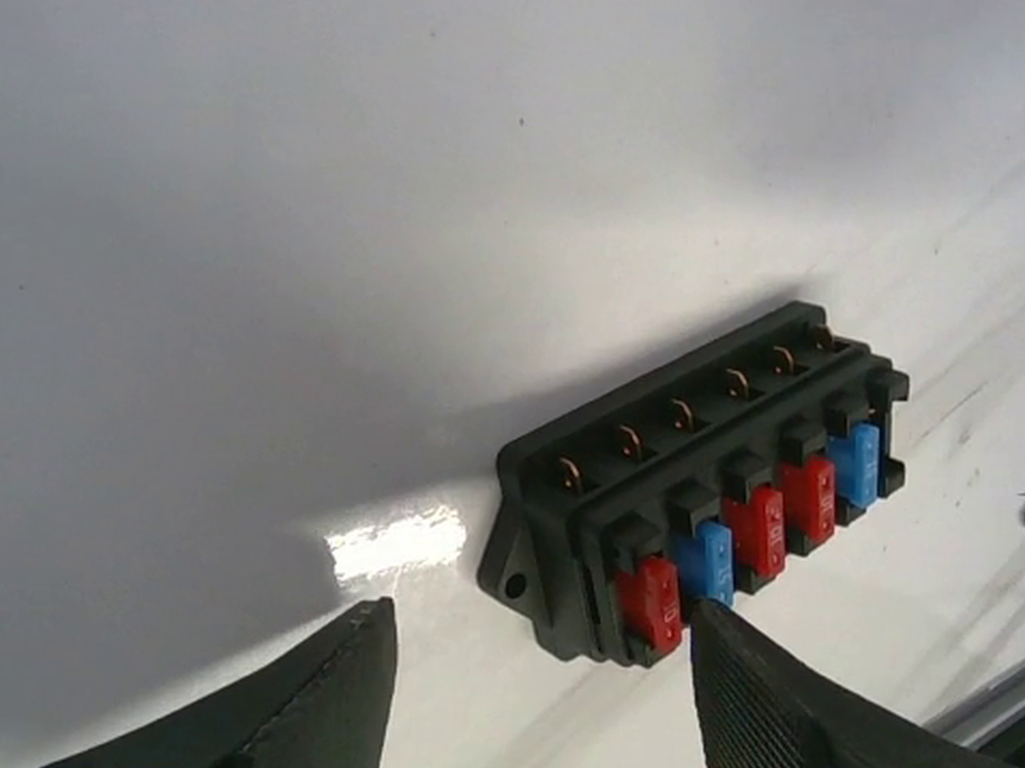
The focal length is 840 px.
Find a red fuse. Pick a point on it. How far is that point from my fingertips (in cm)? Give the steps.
Where the fingertips would meet: pixel (506, 609), depth ≈ 15.0 cm
Red fuse: pixel (650, 599), depth ≈ 15.7 cm
Ahead = object depth - fingertip depth = 15.7 - 15.0 = 0.7 cm
Right of the fingertips ≈ 2.7 cm
Down from the fingertips ≈ -0.1 cm
Total distance = sqrt(ahead^2 + right^2 + down^2) = sqrt(0.7^2 + 2.7^2 + (-0.1)^2) = 2.8 cm
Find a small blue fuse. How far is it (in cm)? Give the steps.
Pixel: (854, 451)
Opposite edges: (854, 427), (854, 505)
Apparent size = 505 - 427 = 78 px
Actual size ≈ 1.8 cm
Distance from the camera = focal length * actual size / apparent size = 840 * 1.8 / 78 = 19.4 cm
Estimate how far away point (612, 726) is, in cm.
22.1
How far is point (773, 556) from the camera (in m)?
0.17
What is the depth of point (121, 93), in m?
0.11
